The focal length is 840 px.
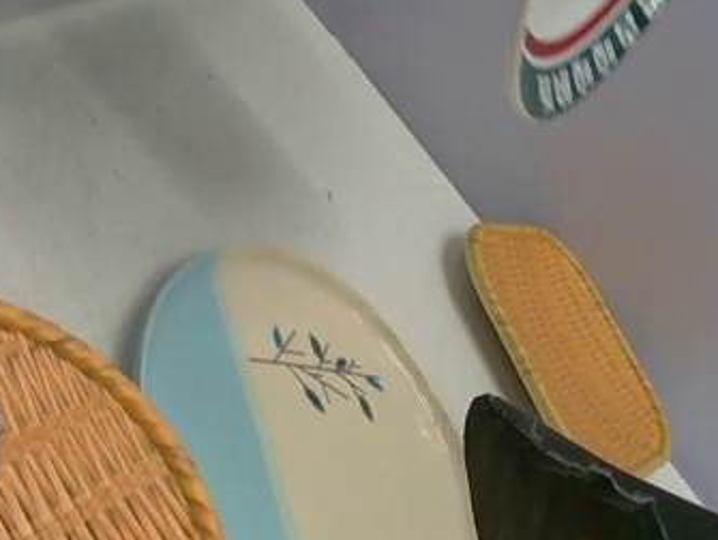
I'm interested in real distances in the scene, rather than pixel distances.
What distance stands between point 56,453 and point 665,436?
0.518 meters

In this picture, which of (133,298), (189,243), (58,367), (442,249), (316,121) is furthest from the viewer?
(442,249)

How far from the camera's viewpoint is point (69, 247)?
12.65 inches

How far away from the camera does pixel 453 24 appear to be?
656 mm

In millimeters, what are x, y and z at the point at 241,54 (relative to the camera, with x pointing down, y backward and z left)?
(-131, -517, 73)

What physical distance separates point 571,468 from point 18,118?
0.978 feet

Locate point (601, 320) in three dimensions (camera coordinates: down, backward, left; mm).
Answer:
(41, -685, -188)

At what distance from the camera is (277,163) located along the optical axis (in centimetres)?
48.1

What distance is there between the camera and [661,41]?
0.620 m

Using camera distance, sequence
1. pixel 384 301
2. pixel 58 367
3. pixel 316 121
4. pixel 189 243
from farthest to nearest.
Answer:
pixel 316 121 → pixel 384 301 → pixel 189 243 → pixel 58 367

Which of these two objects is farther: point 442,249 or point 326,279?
point 442,249

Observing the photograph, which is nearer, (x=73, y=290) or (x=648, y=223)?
(x=73, y=290)

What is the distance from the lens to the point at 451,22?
2.153 feet

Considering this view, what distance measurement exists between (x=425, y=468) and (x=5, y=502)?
9.06 inches

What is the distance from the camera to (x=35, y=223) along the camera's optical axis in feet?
1.031

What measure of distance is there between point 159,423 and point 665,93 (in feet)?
1.602

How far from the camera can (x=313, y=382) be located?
1.255ft

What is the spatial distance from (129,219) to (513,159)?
1.302 ft

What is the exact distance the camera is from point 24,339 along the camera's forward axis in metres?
0.256

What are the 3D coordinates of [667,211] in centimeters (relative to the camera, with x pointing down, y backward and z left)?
(-4.3, -66.3, -22.9)

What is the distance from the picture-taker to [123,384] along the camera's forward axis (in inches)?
10.72

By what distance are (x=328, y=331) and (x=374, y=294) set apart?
76 millimetres
